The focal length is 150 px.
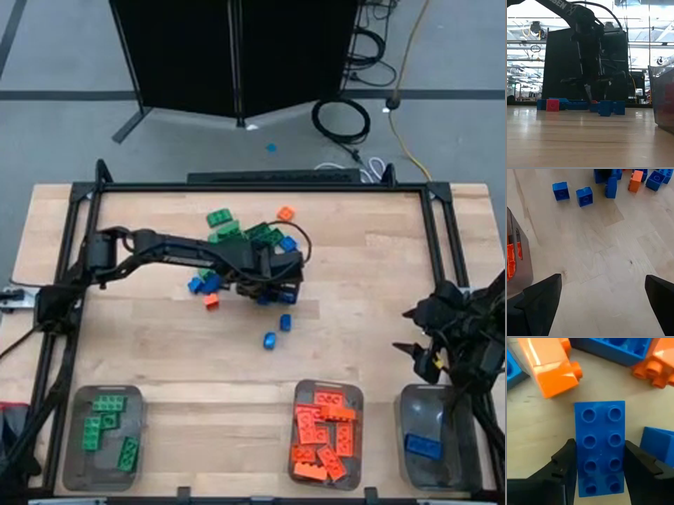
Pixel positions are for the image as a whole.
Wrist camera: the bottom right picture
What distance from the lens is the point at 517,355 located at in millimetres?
97

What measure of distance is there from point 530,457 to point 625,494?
83 mm

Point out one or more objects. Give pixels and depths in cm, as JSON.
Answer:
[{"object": "blue two-by-four brick", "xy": [600, 438], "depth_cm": 9.4}]

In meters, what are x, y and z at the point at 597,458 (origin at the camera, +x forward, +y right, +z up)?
(0.095, 0.004, -0.024)

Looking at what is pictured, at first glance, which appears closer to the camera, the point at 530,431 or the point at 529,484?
the point at 529,484

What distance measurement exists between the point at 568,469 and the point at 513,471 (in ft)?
0.222

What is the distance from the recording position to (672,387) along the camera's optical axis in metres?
0.119

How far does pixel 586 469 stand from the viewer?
9.4 centimetres

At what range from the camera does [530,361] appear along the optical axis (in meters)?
0.072

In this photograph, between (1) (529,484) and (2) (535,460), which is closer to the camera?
(1) (529,484)

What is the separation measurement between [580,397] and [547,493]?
0.079m

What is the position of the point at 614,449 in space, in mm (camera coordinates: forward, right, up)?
(96, 15, -18)

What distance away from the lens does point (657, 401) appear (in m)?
0.119

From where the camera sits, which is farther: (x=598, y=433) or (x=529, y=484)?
(x=598, y=433)

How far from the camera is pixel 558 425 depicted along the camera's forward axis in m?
0.109

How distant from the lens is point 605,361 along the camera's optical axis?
0.353 feet

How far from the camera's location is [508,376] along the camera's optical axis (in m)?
0.082

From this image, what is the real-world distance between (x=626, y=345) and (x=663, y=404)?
55 millimetres
